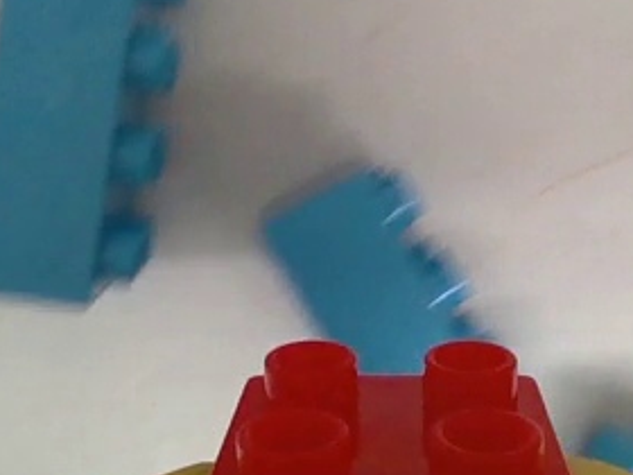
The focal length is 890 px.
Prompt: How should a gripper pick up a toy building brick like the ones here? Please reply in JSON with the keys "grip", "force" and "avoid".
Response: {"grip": "hold it by two opposite flat sides", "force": "gentle but firm", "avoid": "pinching only the studs, since it may slip"}

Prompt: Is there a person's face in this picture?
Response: No, there isn't.

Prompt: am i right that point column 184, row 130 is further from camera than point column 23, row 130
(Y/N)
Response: Y

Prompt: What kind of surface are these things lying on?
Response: They are lying on a plain, pale, whitish surface.

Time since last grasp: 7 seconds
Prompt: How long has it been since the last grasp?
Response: 7 seconds

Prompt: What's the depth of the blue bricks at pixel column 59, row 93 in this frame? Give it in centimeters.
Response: 13.5 centimetres

